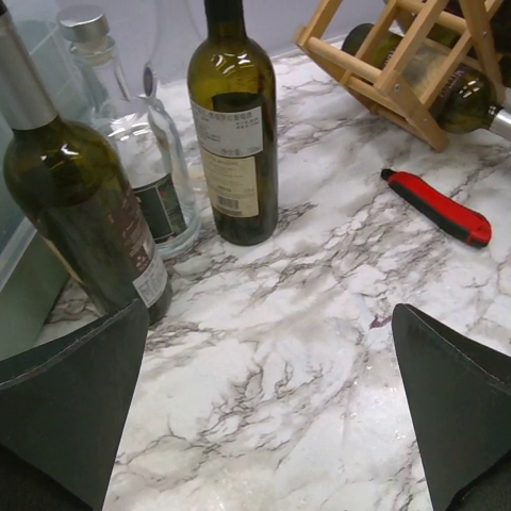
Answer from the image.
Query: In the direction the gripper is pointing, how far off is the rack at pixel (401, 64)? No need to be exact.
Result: The rack at pixel (401, 64): 30 cm.
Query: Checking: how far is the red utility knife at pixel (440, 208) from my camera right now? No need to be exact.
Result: Around 48 cm.
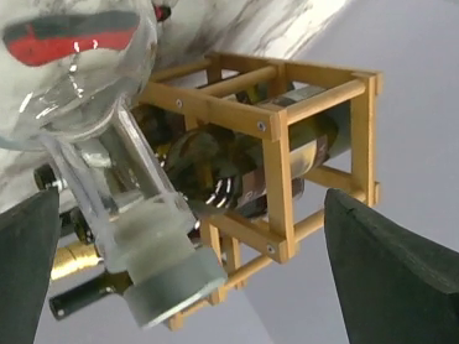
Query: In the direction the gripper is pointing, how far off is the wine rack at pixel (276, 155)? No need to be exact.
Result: The wine rack at pixel (276, 155): 14 cm.
